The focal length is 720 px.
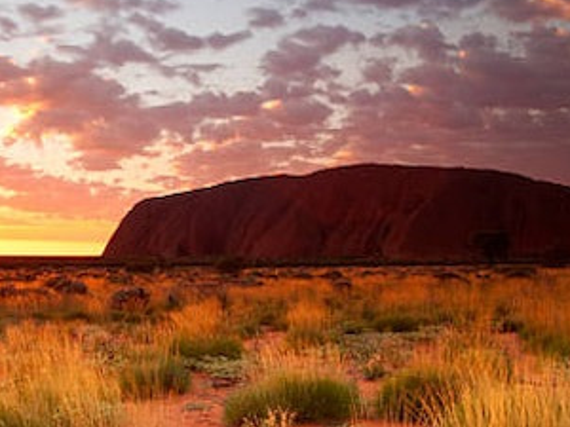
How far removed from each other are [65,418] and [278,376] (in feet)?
8.64

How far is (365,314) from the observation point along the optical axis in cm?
1813

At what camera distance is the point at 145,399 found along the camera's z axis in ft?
28.4

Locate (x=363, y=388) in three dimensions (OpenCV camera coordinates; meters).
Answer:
(1.01, 2.29, 9.58)

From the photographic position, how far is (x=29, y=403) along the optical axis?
609 centimetres

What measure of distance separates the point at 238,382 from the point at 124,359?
5.30ft

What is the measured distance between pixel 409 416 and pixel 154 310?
12.2 metres

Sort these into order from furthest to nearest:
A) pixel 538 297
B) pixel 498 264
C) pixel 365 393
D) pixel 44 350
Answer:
pixel 498 264, pixel 538 297, pixel 365 393, pixel 44 350

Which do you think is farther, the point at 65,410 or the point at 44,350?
the point at 44,350

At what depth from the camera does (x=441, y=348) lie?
9.67 metres

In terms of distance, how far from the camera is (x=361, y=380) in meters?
10.2

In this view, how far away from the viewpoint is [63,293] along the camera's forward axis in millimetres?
23847

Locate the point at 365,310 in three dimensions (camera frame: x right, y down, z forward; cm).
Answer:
(200, 247, 1868)

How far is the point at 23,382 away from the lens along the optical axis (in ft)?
21.4

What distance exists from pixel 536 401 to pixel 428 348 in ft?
22.7

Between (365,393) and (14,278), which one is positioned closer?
(365,393)

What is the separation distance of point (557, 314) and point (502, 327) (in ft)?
4.15

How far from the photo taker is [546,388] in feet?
18.8

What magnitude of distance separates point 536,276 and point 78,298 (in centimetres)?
2303

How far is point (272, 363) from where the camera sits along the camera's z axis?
819 cm

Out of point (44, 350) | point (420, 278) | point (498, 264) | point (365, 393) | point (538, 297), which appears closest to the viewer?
point (44, 350)

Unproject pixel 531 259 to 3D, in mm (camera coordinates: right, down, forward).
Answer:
(25818, 4932, 80779)

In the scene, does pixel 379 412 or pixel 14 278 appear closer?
pixel 379 412
